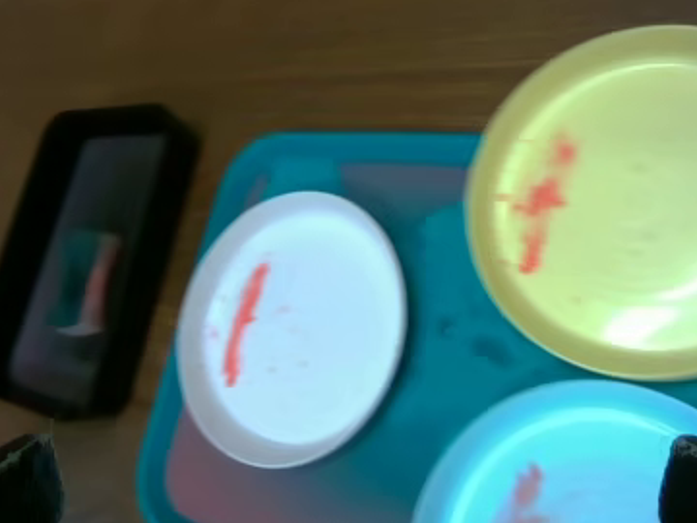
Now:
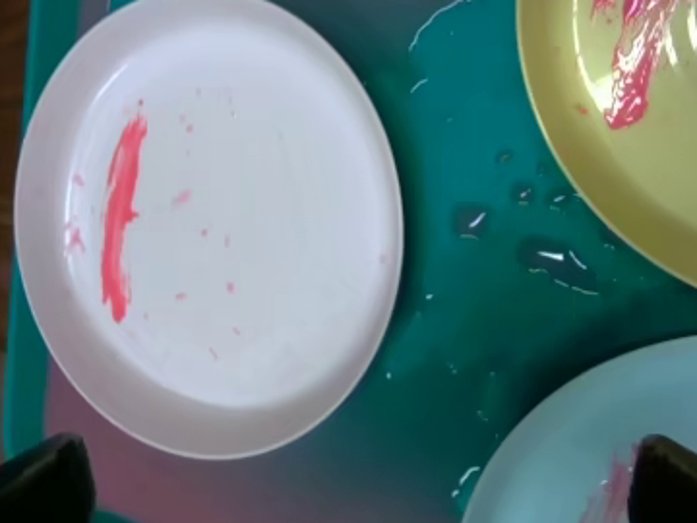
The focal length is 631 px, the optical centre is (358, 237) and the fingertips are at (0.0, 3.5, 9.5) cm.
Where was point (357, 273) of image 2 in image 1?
[377, 357]
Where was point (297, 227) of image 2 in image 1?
[347, 329]
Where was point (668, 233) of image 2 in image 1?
[550, 329]
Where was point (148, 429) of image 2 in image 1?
[234, 449]
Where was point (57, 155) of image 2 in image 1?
[213, 283]
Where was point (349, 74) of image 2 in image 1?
[385, 240]
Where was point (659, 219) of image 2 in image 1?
[545, 322]
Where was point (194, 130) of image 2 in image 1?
[296, 271]
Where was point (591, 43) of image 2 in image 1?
[510, 228]
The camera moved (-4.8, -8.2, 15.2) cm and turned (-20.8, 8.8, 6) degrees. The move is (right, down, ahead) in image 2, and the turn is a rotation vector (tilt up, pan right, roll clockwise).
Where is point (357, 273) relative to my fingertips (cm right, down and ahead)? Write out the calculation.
Same point in image 1: (377, 357)
Lens distortion: small
Corrected for the turn = (377, 357) rotated by (20.8, -8.8, -6) degrees = (279, 128)
Shift in y = 128 - 273 = -145 px
Pixels from centre = 128 - 237 = -109 px
Depth = (focal length · move down - pixels from centre · move ahead) / shift = (631 · (-8.2) - (-109) · 15.2) / (-145) = (-5174.2 - (-1656.8)) / (-145) = -3517.4 / (-145) = 24.3 cm
Right of the camera = (x - centre x) · depth / focal length = (357 - 358) · 24.3 / 631 = 0.0 cm
Down from the camera = (y - centre y) · depth / focal length = (273 - 237) · 24.3 / 631 = 1.4 cm
Offset = (right, down, depth) - fingertips = (0.0, 1.4, 24.3) - (0.0, 3.5, 9.5) = (0.0, -2.1, 14.8) cm
Would the fingertips close on that exact spot? no
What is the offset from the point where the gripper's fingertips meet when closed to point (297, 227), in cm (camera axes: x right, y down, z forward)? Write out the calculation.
Same point in image 1: (347, 329)
Lens distortion: small
Corrected for the turn = (347, 329) rotated by (20.8, -8.8, -6) degrees = (245, 103)
Shift in y = 103 - 227 = -124 px
Pixels from centre = 103 - 237 = -134 px
Depth = (focal length · move down - pixels from centre · move ahead) / shift = (631 · (-8.2) - (-134) · 15.2) / (-124) = (-5174.2 - (-2036.8)) / (-124) = -3137.4 / (-124) = 25.3 cm
Right of the camera = (x - centre x) · depth / focal length = (297 - 358) · 25.3 / 631 = -2.4 cm
Down from the camera = (y - centre y) · depth / focal length = (227 - 237) · 25.3 / 631 = -0.4 cm
Offset = (right, down, depth) - fingertips = (-2.4, -0.4, 25.3) - (0.0, 3.5, 9.5) = (-2.4, -3.9, 15.8) cm
Would the fingertips close on that exact spot? no
